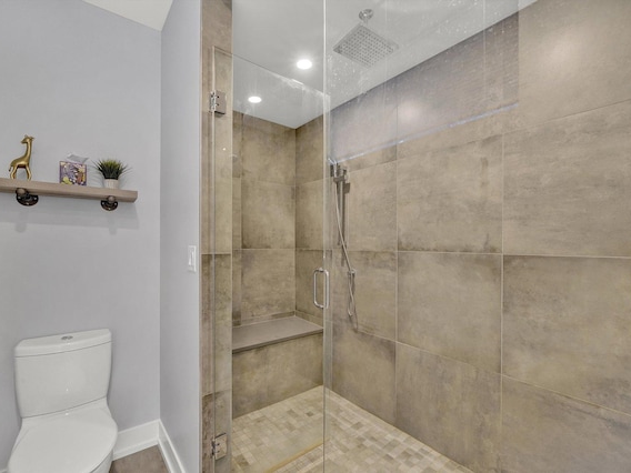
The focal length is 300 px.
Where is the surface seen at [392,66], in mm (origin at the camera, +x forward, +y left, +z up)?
(1489, -375, 838)

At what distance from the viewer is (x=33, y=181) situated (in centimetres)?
148

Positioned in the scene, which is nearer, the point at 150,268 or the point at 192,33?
the point at 192,33

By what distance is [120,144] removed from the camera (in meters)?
1.85

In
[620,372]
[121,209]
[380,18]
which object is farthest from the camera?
[121,209]

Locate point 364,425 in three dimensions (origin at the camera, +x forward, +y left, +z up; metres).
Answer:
(1.55, -0.25, -0.97)

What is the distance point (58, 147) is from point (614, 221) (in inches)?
105

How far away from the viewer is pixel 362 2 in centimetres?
142

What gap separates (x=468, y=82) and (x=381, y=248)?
0.86 m

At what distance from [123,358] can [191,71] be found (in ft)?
5.72

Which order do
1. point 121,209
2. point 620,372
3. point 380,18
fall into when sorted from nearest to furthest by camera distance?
1. point 620,372
2. point 380,18
3. point 121,209

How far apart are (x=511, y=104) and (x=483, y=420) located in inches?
55.6

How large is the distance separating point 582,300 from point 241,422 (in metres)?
1.79

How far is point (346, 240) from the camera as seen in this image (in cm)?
147

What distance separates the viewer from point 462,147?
1435 millimetres

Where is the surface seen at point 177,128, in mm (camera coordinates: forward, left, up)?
(1694, 801, 624)

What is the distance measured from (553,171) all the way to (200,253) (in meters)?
1.56

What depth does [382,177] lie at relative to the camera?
1.53 meters

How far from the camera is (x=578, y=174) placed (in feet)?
3.94

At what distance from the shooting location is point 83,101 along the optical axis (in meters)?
1.74

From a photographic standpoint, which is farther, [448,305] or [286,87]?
[286,87]

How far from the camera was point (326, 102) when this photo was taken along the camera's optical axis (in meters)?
1.51

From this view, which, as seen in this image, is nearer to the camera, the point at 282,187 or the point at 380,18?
the point at 380,18
